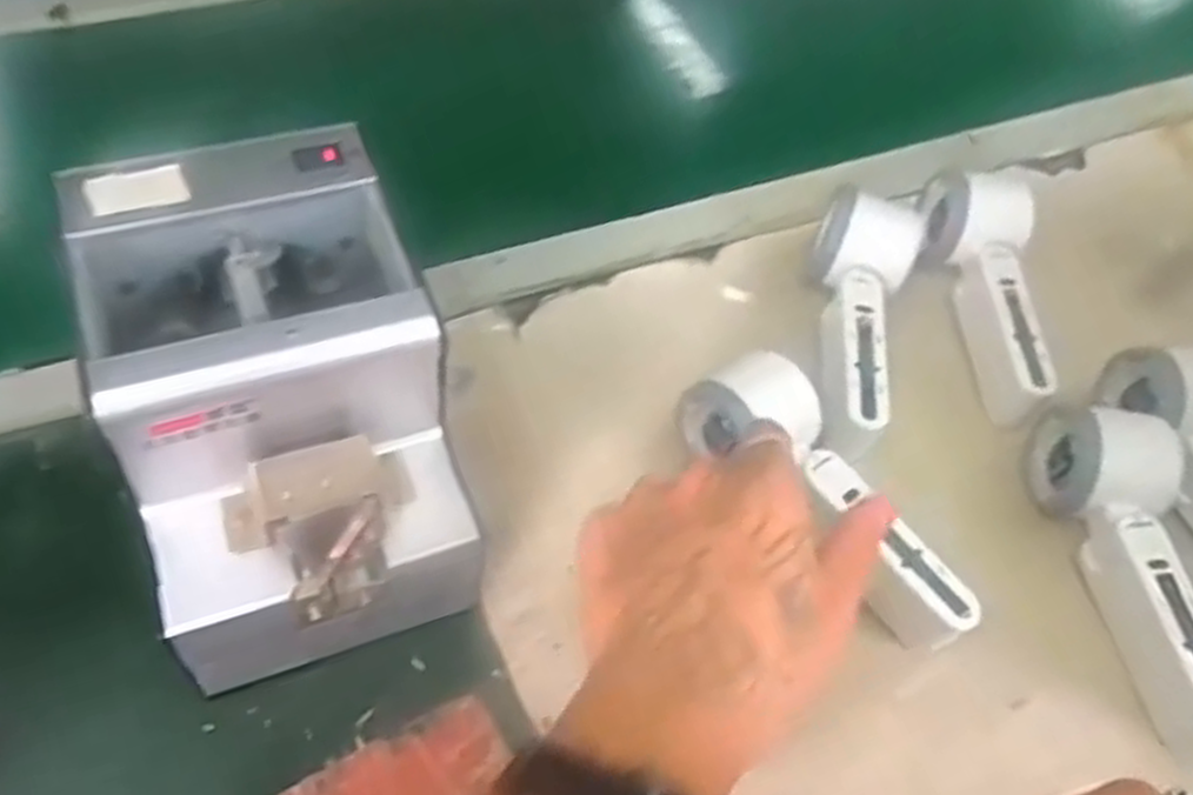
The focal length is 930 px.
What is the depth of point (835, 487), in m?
0.432
